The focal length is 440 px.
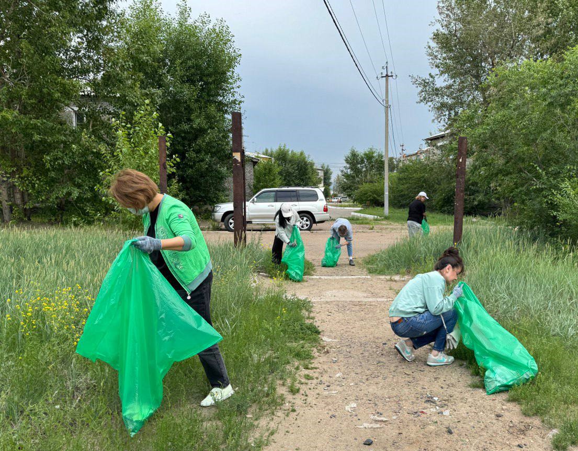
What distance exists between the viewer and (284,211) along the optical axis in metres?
8.00

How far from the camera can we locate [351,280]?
825cm

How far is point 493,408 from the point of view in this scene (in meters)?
3.26

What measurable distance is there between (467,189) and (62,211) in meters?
22.5

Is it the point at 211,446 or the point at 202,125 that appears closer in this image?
the point at 211,446

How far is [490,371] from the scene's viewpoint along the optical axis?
3.58m

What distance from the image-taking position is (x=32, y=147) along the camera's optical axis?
47.0ft

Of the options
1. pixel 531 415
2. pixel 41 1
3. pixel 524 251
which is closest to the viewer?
pixel 531 415

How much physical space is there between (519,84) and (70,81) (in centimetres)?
1255

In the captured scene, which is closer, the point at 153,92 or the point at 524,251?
the point at 524,251

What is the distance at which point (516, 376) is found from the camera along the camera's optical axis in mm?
3457

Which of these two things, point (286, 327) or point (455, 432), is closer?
point (455, 432)

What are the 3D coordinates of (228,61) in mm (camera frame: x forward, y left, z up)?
(20859, 2871, 7801)

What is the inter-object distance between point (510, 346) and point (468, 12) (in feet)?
77.7

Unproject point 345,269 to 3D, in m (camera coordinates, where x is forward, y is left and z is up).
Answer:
(9.48, -1.22, -0.96)

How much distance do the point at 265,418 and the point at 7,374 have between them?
5.89ft

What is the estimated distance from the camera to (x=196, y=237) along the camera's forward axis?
3045 millimetres

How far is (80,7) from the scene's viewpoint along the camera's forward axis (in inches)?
560

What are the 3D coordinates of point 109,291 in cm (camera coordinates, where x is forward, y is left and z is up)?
(288, 118, -43)

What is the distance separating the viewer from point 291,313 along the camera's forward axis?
17.4 feet

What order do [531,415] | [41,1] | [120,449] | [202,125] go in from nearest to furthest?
[120,449]
[531,415]
[41,1]
[202,125]

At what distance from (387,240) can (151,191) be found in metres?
12.8

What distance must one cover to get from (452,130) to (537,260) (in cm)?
1857
